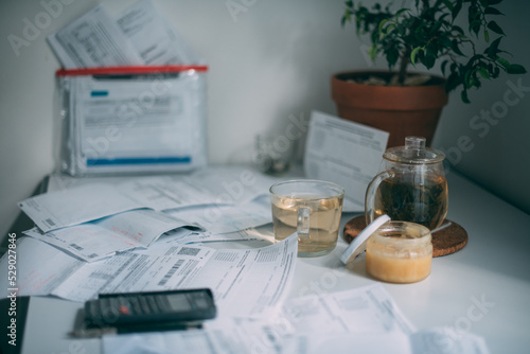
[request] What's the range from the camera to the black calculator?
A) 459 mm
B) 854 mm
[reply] B)
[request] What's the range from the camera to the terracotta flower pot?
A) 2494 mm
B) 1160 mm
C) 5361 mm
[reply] B)
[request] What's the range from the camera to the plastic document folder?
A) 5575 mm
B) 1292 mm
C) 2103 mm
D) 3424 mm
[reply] B)
